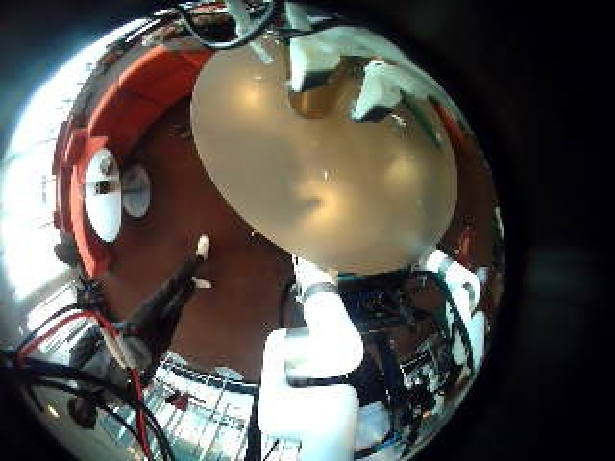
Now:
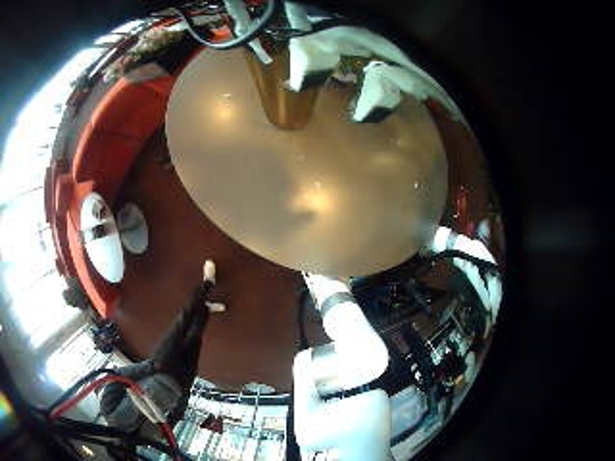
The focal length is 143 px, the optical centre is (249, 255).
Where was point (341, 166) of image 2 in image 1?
[351, 163]
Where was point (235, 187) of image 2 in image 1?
[246, 160]
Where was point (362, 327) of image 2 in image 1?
[342, 318]
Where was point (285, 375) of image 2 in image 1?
[257, 364]
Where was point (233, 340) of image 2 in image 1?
[212, 320]
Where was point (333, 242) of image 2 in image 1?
[328, 234]
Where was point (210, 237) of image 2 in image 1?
[210, 213]
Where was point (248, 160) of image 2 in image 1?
[264, 138]
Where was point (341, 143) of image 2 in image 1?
[355, 143]
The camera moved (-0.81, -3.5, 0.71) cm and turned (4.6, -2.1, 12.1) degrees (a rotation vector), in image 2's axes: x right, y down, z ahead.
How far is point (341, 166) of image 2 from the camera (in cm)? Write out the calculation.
In image 1: (351, 163)
Lens distortion: too large to triangulate
Depth by eye ≈ 24.2 cm
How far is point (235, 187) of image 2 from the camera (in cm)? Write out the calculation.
In image 1: (246, 160)
Lens distortion: too large to triangulate
Depth by eye ≈ 30.3 cm
